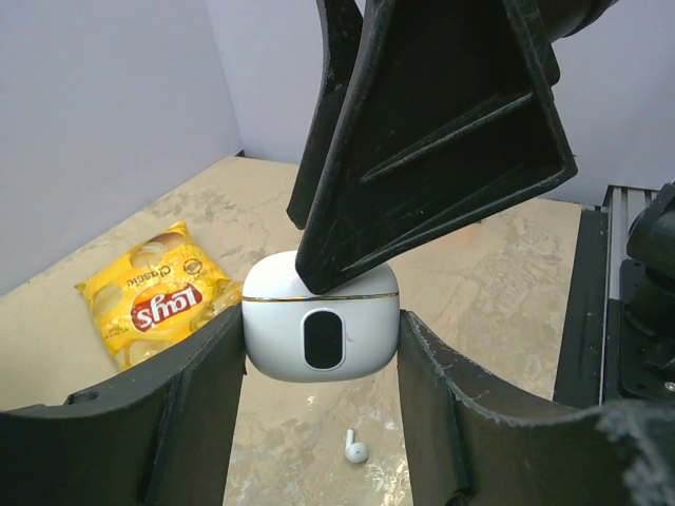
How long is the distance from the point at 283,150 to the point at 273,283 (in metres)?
0.81

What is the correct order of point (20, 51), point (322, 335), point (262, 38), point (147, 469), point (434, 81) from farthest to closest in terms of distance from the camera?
point (262, 38)
point (20, 51)
point (322, 335)
point (434, 81)
point (147, 469)

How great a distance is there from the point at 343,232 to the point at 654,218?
0.34m

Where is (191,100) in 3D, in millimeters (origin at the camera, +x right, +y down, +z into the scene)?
(-299, -305, 800)

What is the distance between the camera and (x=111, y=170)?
687mm

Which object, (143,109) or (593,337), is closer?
(593,337)

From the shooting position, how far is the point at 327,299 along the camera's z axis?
0.13 m

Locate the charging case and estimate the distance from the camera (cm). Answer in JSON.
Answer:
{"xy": [322, 337], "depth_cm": 12.9}

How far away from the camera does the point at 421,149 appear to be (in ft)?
0.36

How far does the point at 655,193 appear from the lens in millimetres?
598

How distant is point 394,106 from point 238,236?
1.830 feet

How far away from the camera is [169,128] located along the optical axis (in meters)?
0.77

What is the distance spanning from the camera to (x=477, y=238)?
57.0cm

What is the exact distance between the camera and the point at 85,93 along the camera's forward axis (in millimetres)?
628

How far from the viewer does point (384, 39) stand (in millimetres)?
97

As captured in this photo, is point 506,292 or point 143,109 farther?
point 143,109

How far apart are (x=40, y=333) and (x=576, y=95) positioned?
784 millimetres

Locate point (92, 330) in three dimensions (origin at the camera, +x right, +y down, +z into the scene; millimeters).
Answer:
(-310, 91, 500)
